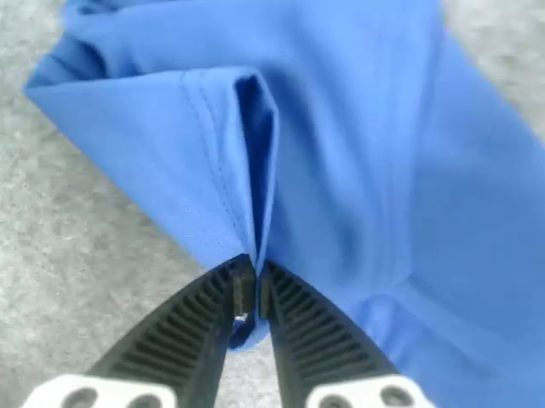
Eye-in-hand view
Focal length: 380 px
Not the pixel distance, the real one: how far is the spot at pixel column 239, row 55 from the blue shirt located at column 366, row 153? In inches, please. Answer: My estimate is 2.2 inches.
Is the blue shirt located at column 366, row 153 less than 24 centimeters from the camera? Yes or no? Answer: yes
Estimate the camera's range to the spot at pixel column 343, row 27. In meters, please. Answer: The camera is 0.127 meters from the spot at pixel column 343, row 27.
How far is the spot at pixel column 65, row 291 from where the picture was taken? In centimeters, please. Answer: The camera is 17.7 centimeters from the spot at pixel column 65, row 291.
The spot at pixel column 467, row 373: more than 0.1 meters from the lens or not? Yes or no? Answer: yes
